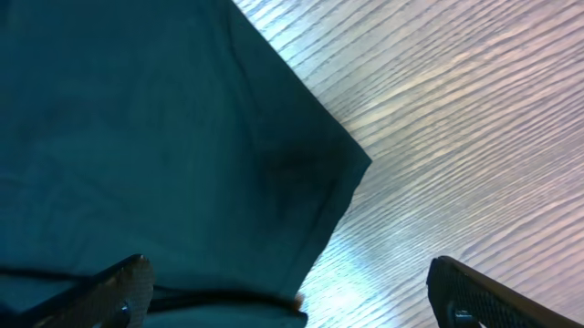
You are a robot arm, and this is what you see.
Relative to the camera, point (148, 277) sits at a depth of 93mm.
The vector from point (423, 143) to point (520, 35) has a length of 115mm.
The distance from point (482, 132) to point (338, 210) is 142mm.
